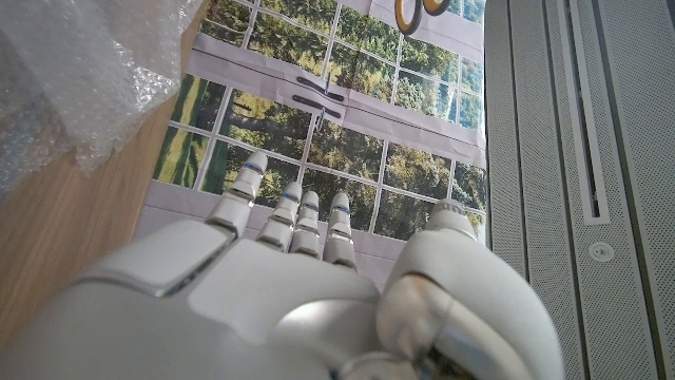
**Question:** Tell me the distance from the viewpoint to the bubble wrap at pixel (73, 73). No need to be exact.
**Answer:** 19 centimeters

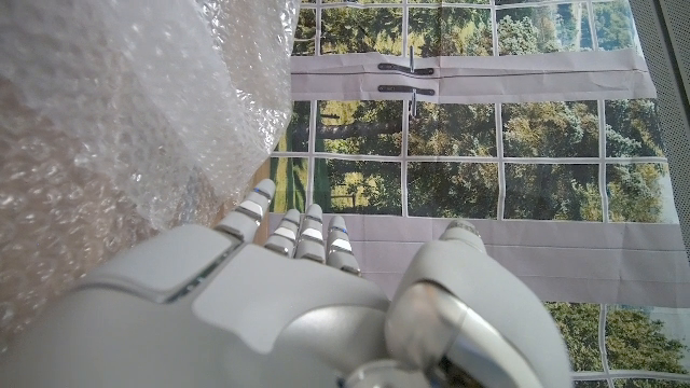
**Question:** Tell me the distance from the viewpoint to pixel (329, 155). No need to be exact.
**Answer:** 50 centimeters

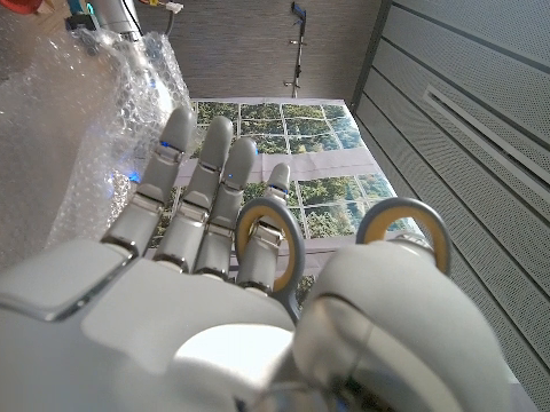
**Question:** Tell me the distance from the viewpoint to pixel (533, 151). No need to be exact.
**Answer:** 113 centimeters

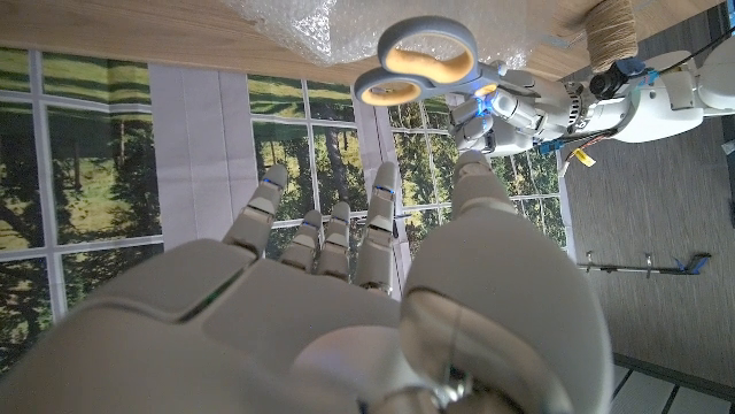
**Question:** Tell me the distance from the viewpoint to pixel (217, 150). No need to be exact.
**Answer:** 46 centimeters

